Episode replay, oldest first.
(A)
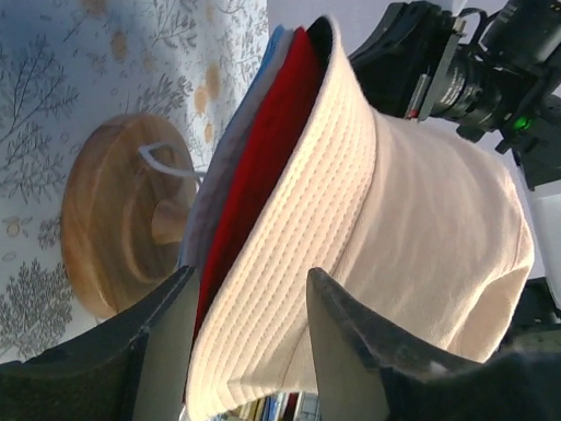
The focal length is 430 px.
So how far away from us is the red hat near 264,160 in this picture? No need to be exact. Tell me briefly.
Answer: 18 cm, roughly.
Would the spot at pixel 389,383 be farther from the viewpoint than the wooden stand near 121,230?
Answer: No.
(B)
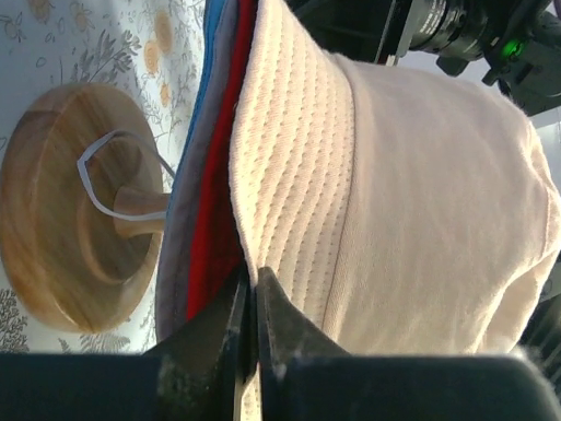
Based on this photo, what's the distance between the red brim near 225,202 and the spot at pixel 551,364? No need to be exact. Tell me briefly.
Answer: Roughly 421 cm in a straight line.
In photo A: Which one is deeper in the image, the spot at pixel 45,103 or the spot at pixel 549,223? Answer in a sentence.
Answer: The spot at pixel 549,223, it's more distant.
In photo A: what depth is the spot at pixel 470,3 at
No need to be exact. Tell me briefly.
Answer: 62 cm from the camera.
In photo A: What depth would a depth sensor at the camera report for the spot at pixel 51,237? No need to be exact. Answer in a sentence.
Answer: It's roughly 24 cm from the lens.
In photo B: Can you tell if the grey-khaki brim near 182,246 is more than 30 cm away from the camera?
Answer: No.
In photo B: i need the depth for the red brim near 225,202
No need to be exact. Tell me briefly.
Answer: Estimated at 14 cm.
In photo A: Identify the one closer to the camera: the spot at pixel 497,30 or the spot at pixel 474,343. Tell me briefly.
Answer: Going with the spot at pixel 474,343.
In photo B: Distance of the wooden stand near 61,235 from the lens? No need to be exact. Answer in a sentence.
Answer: It's roughly 21 cm from the lens.
